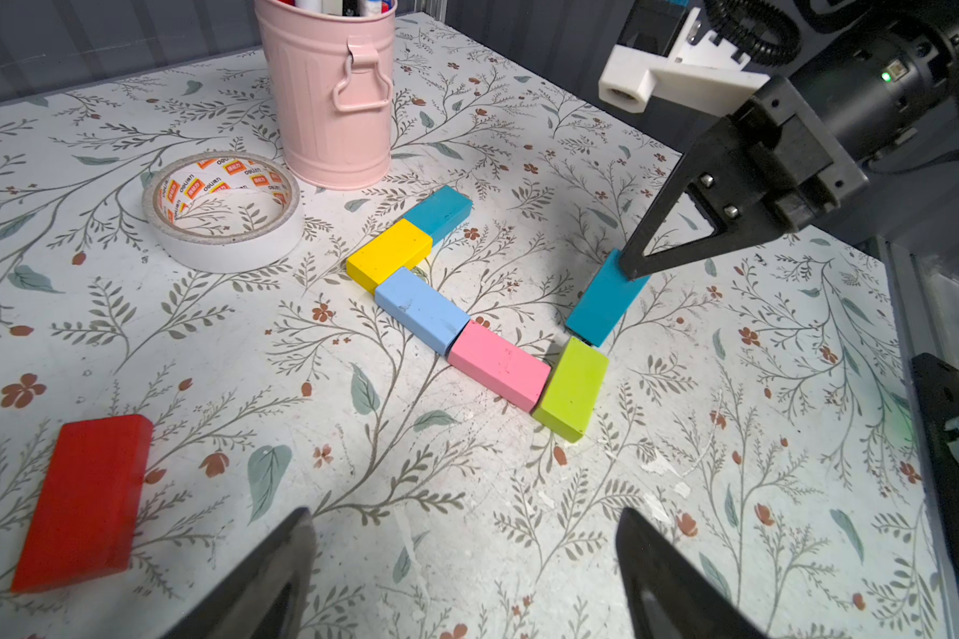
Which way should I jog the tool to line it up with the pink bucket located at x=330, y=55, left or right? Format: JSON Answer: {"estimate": "left"}
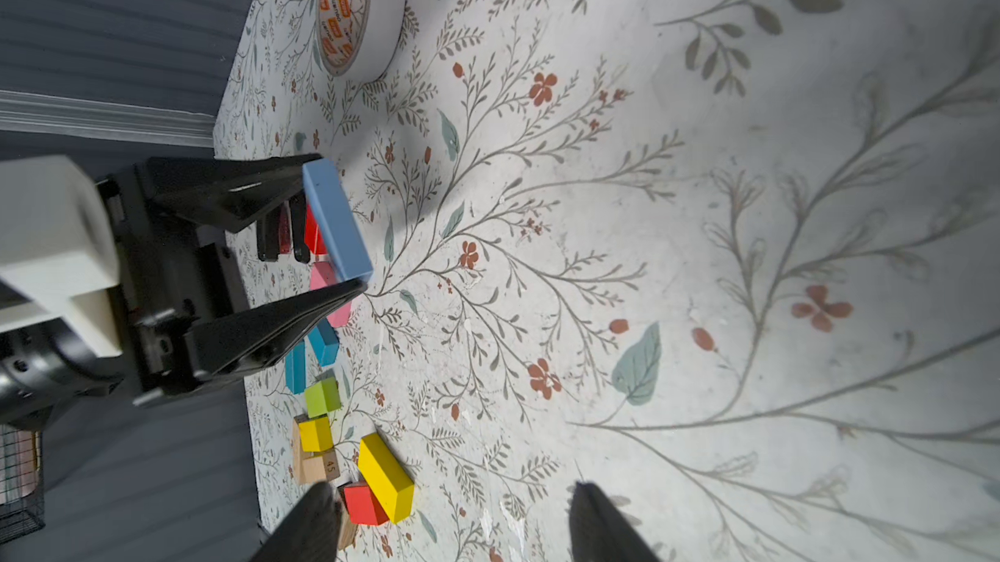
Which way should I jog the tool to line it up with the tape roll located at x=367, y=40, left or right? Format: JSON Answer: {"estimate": "left"}
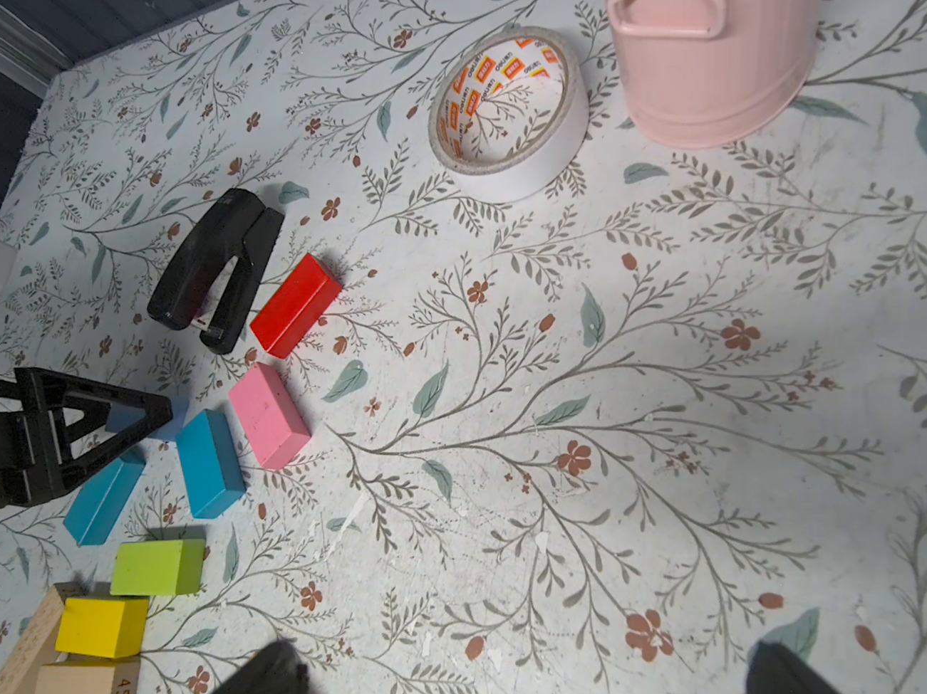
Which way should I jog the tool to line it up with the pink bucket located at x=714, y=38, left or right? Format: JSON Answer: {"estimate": "right"}
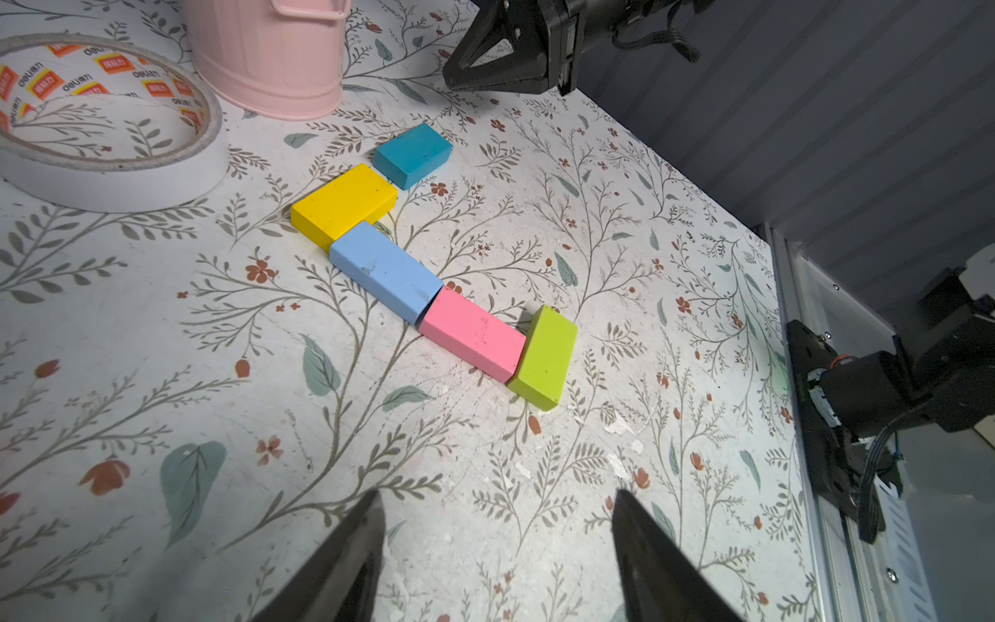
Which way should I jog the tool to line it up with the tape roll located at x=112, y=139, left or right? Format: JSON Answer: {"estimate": "left"}
